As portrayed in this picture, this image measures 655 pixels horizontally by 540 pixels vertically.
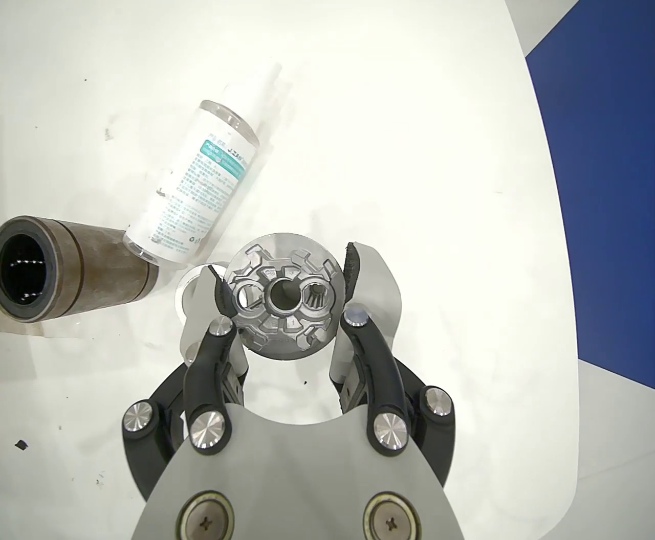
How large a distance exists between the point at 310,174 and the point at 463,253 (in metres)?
0.223

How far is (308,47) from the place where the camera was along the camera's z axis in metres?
0.324

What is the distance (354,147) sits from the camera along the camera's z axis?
31.8 cm

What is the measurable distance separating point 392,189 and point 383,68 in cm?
17.0

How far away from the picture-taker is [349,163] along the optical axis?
0.318 metres

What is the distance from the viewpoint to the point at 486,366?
0.303m

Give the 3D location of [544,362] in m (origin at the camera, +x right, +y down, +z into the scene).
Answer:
(0.306, 0.131, 0.300)

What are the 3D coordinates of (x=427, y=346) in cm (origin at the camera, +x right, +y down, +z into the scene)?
(14.4, 10.7, 30.7)

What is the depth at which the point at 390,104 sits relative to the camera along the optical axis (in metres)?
0.317

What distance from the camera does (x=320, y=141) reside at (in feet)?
1.050

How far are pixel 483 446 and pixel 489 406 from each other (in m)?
0.053

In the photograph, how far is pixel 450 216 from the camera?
310mm

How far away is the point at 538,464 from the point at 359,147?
49.5 cm

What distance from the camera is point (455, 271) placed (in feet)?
1.011

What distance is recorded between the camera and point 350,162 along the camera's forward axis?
1.042 ft

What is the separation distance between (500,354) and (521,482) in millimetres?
186

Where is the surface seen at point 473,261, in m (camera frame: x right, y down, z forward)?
(0.205, -0.002, 0.307)
